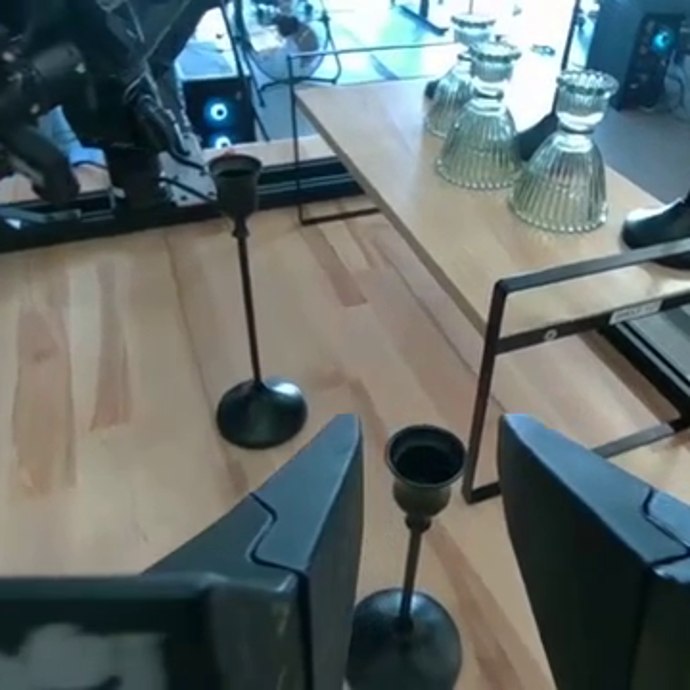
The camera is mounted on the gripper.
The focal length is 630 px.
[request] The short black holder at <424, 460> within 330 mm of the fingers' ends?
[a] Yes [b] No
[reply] a
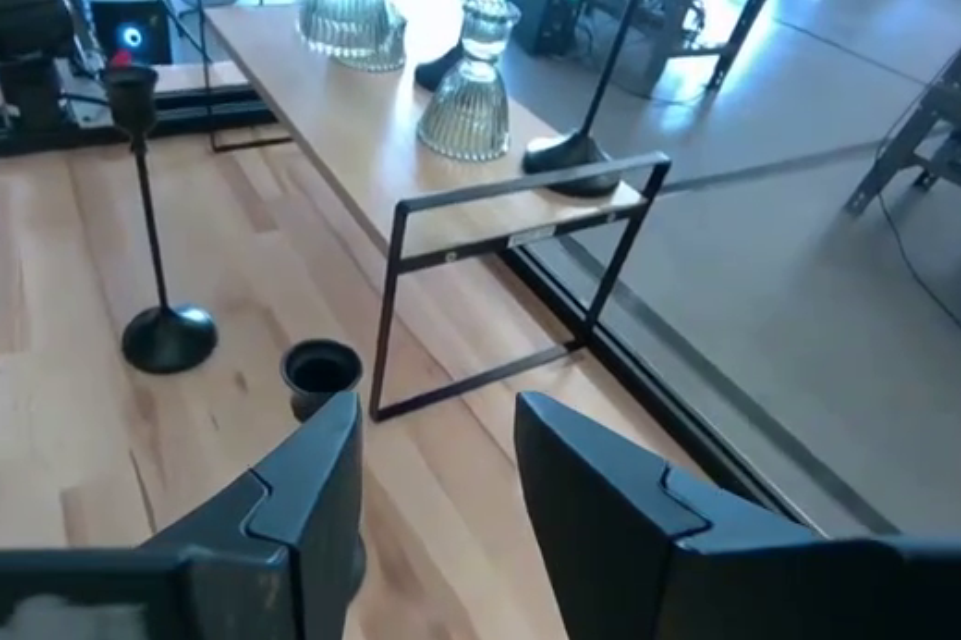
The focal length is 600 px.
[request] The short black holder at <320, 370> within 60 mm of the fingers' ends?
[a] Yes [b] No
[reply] b
